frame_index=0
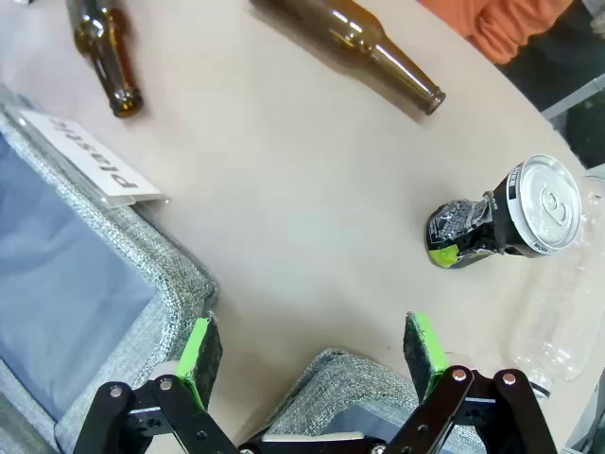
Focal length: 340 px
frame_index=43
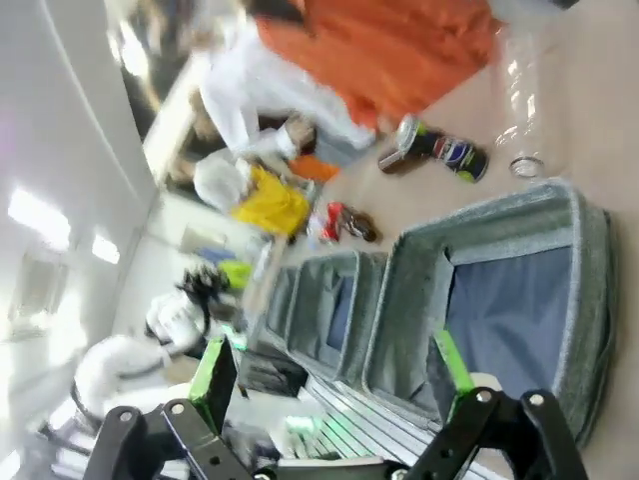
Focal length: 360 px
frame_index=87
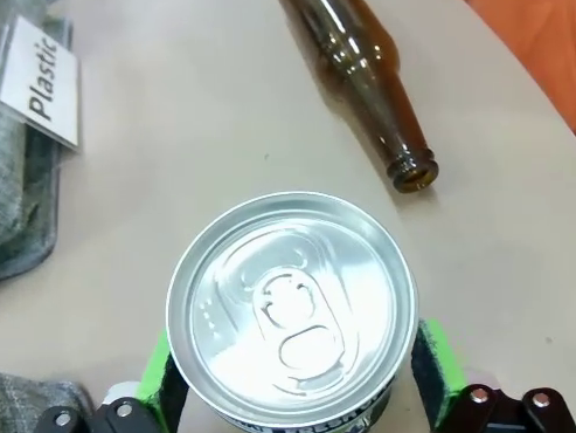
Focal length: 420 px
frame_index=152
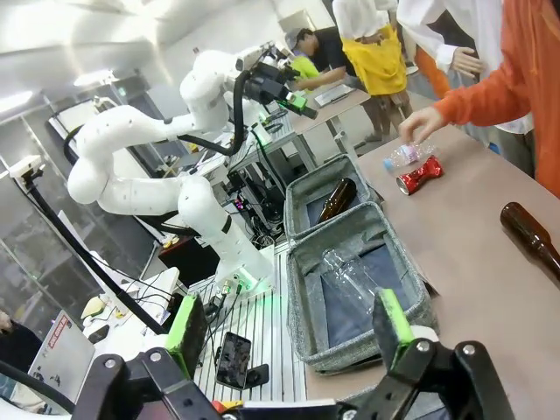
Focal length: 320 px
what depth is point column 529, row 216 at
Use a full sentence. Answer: Point column 529, row 216 appears at a camera distance of 43.7 cm.
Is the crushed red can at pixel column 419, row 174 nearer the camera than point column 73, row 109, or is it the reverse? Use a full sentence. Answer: Between point column 73, row 109 and the crushed red can at pixel column 419, row 174, the nearer to the camera turns out to be the crushed red can at pixel column 419, row 174.
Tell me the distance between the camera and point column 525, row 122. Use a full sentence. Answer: In this image, the depth of point column 525, row 122 is roughly 74.8 cm.
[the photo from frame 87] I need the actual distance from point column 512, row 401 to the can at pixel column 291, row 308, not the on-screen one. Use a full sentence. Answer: The straight-line distance between point column 512, row 401 and the can at pixel column 291, row 308 is 6.3 cm.
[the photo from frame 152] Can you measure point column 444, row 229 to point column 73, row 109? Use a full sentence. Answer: Between point column 444, row 229 and point column 73, row 109, the distance is 444.2 cm.
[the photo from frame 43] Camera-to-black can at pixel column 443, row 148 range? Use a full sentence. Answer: Seen from the camera, the black can at pixel column 443, row 148 lies at a depth of 47.0 cm.
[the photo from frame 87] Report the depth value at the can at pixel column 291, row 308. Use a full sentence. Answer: The picture puts the can at pixel column 291, row 308 at a depth of 9.1 cm.
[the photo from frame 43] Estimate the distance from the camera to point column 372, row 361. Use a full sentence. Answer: Point column 372, row 361 appears at a camera distance of 44.9 cm.
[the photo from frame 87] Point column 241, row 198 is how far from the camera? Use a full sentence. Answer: Point column 241, row 198 is at a depth of 25.1 cm.
